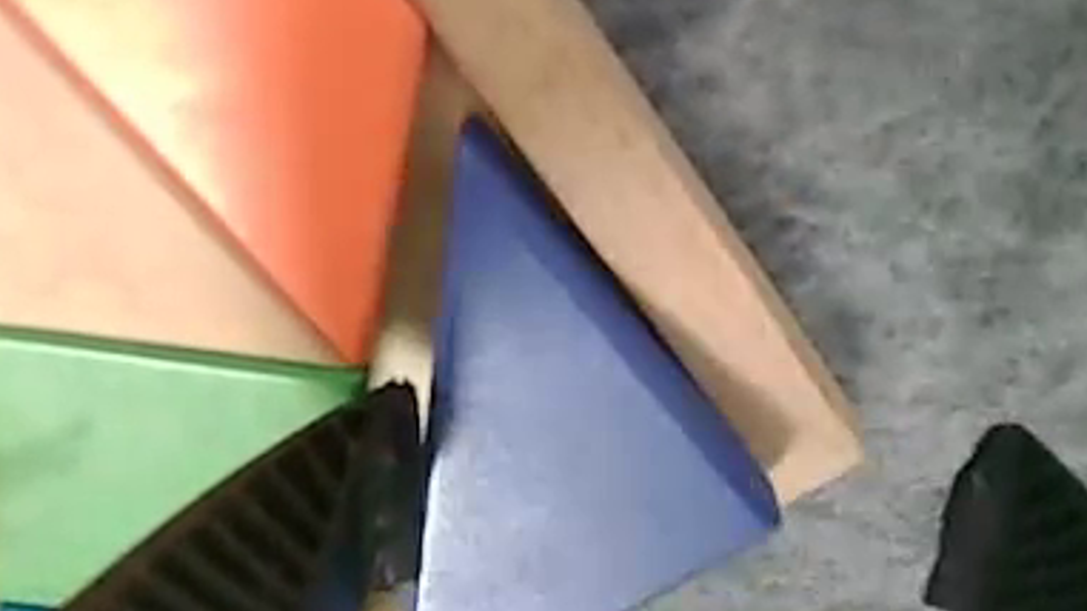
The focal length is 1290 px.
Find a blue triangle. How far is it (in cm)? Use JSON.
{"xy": [592, 481], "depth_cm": 12.5}
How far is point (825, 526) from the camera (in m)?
0.150
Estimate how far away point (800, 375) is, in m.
0.129
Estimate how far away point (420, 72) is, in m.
0.111
